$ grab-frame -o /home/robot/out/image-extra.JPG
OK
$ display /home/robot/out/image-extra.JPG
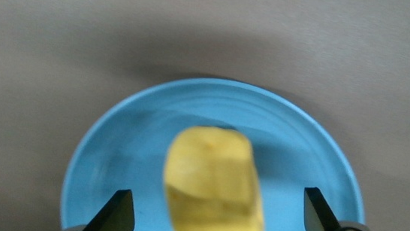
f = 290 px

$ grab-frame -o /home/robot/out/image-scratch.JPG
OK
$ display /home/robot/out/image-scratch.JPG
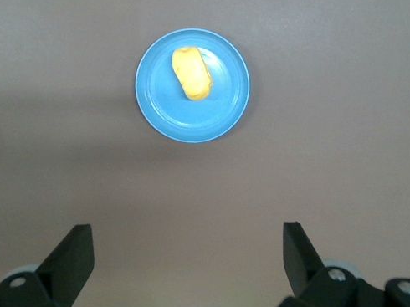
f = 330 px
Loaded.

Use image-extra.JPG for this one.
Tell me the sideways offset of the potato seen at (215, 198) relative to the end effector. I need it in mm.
2 millimeters left.
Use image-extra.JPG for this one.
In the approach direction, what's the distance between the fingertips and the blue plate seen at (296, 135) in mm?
27 millimeters.
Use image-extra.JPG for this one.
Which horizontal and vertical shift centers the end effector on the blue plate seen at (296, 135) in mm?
49 millimeters right / 28 millimeters up.
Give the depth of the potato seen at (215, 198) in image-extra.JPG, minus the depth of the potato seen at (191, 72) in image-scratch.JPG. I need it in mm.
-366 millimeters.
